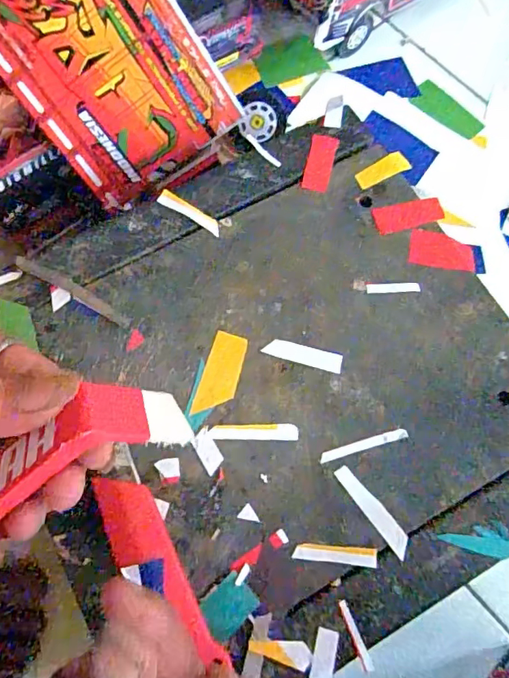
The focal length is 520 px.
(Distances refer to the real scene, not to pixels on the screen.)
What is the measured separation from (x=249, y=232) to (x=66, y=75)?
0.650 ft

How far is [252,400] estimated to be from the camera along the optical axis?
0.950 ft

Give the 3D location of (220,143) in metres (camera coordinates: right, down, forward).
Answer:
(-0.028, -0.157, 0.408)

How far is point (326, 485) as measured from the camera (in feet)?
0.914

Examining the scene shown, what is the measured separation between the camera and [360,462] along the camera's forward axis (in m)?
0.282

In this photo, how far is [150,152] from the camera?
404 mm

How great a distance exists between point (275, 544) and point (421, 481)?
83 mm

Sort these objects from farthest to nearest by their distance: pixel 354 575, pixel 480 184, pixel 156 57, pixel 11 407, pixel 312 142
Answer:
1. pixel 480 184
2. pixel 156 57
3. pixel 312 142
4. pixel 354 575
5. pixel 11 407

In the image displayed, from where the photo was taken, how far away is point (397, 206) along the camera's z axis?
12.79 inches

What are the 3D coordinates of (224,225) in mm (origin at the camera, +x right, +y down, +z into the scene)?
(-19, -70, 317)

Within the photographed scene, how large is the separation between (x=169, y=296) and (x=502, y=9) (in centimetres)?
60.6

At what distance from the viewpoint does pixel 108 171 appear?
41.1cm

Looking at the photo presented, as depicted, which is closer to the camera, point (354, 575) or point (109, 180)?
point (354, 575)

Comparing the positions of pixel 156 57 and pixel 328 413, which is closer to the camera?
pixel 328 413

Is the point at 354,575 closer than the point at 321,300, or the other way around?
the point at 354,575

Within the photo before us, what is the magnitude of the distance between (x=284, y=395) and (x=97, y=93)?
27.2 cm

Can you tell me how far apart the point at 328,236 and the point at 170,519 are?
18.6 cm

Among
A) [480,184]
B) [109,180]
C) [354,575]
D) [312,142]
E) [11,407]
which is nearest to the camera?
[11,407]

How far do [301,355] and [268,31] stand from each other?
419 millimetres

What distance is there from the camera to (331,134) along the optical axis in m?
0.338

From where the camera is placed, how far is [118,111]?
0.388 meters

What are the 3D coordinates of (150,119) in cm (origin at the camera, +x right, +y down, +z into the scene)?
(-8.1, -17.0, 39.2)

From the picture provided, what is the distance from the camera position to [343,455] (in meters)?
0.282
